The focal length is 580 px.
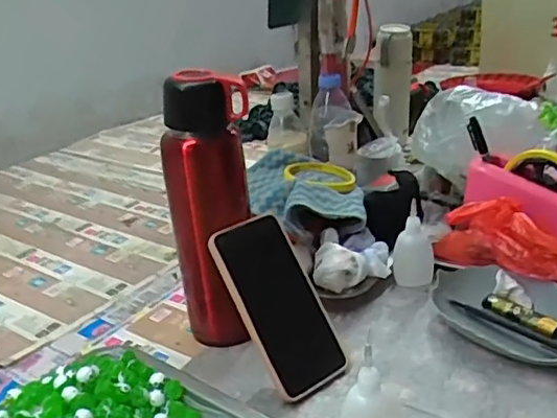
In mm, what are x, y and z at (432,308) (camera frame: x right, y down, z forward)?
(158, 103, 595)

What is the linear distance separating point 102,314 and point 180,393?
202mm

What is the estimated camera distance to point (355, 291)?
24.60 inches

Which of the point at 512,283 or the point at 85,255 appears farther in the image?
the point at 85,255

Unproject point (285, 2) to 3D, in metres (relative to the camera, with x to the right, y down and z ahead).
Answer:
(0.011, -0.294, 0.831)

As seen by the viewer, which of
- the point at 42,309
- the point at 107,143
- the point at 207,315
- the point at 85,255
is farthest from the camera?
the point at 107,143

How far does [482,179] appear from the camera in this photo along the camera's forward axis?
0.70 meters

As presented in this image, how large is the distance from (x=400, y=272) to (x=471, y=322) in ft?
0.34

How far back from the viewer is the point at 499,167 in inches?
27.03

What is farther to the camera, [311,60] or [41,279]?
[311,60]

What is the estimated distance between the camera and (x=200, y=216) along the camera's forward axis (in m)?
0.54

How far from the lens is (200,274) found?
1.914 ft

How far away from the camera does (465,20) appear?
1625mm

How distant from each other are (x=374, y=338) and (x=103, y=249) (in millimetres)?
416

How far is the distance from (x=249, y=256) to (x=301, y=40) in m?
0.45

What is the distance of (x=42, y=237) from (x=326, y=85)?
1.512 feet

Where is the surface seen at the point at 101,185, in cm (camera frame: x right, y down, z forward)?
(-30.9, -4.1, 103.2)

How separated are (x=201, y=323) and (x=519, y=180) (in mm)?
401

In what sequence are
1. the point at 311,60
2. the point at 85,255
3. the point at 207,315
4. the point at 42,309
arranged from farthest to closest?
1. the point at 311,60
2. the point at 85,255
3. the point at 42,309
4. the point at 207,315

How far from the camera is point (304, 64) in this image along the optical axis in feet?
3.03

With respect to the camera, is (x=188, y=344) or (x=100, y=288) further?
(x=100, y=288)

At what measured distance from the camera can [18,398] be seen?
474mm

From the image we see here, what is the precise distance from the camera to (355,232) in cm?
65.9
